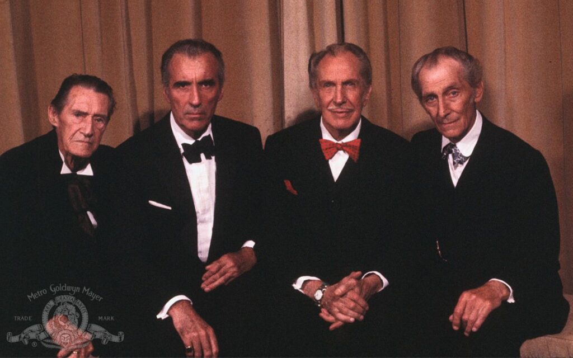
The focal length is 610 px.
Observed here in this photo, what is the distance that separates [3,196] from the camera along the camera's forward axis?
7.70ft

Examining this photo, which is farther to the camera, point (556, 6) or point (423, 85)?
point (556, 6)

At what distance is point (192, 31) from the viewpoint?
3088 millimetres

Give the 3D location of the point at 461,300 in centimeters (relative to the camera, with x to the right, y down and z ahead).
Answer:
(60, 42, 211)

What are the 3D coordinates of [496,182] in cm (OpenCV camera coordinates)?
(79, 1, 231)

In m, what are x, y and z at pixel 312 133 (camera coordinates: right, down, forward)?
(0.11, -0.19, 2.56)

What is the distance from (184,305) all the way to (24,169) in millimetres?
833

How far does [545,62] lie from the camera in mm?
2814

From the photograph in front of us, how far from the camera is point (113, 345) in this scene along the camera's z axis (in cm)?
224

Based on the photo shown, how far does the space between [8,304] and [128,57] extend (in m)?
1.37

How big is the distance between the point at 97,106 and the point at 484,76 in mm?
1734

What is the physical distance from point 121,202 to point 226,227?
0.42 metres

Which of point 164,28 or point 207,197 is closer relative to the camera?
point 207,197

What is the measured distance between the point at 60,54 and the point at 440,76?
1.88 meters

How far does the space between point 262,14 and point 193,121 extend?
91 cm

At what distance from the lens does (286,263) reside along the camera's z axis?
2432 millimetres

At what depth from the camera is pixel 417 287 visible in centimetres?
246

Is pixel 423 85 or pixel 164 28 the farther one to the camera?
pixel 164 28

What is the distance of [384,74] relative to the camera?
300 cm

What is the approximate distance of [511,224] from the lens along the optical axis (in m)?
2.31

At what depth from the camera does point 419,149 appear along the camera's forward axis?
8.27ft
